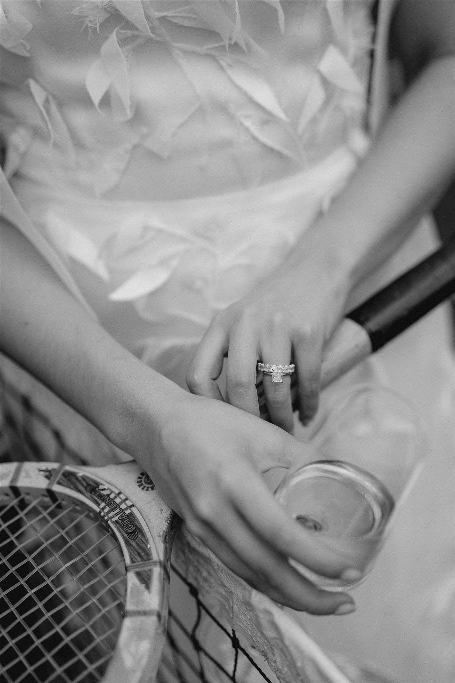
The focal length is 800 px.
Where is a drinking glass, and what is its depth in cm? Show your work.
Pixel: (357, 477)
Endpoints: (318, 586), (389, 389)
Span in the image = sqrt((389 - 318)**2 + (586 - 389)**2) = 209 px
Actual span ~ 10.5 cm
Depth = focal length * actual span / span in the image = 800 * 10.5 / 209 = 40.2 cm
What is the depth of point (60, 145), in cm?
50.6
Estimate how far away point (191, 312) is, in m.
0.54
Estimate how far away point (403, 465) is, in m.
0.42
